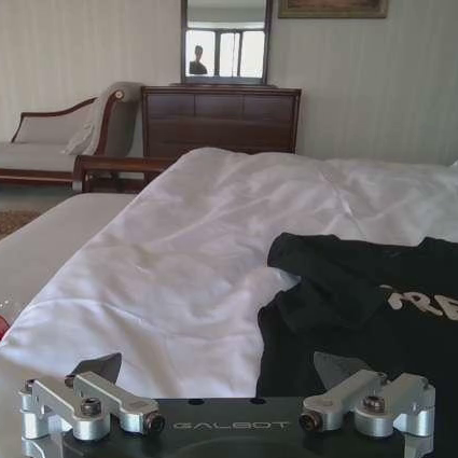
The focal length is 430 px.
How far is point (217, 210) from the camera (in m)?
0.897
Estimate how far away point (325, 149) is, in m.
3.561
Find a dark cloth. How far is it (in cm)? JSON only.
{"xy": [197, 69], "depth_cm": 341.1}
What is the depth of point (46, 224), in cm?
138.5
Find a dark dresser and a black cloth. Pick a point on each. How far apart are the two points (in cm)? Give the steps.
Dark dresser: pixel (243, 119), depth ≈ 309.1 cm
Black cloth: pixel (442, 311), depth ≈ 52.4 cm
Difference in the image plane ≈ 111.9 cm
Depth difference = 309.1 − 52.4 = 256.7 cm
Total distance = √(difference in the image plane² + depth difference²) = √(111.9² + 256.7²) = 280.0 cm
